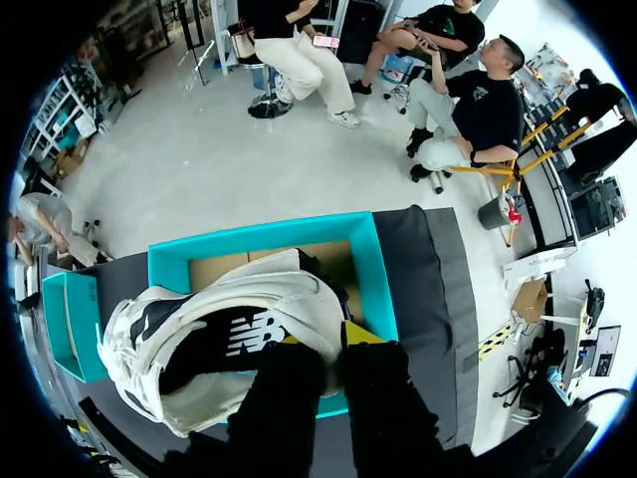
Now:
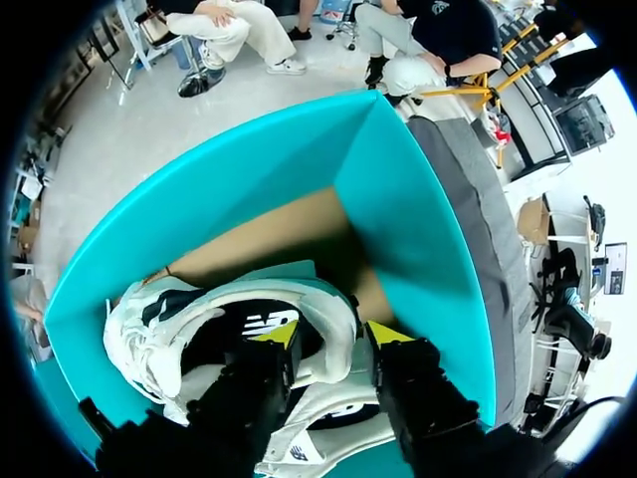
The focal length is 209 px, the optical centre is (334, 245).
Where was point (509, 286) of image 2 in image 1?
[455, 330]
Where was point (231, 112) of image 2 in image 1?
[289, 146]
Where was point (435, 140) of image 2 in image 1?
[420, 224]
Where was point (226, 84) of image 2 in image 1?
[290, 117]
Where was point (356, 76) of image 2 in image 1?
[400, 140]
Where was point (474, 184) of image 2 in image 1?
[439, 255]
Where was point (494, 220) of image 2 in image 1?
[452, 282]
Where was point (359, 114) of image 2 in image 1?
[361, 218]
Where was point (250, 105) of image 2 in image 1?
[306, 145]
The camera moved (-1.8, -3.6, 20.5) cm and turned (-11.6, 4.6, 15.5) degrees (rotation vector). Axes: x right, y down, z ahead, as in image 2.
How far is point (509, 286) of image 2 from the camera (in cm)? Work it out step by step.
Match in image 1: (455, 330)
Lens distortion: too large to triangulate
Depth ≈ 27.8 cm
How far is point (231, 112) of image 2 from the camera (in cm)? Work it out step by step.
Match in image 1: (289, 146)
Lens distortion: too large to triangulate
Depth ≈ 96.1 cm
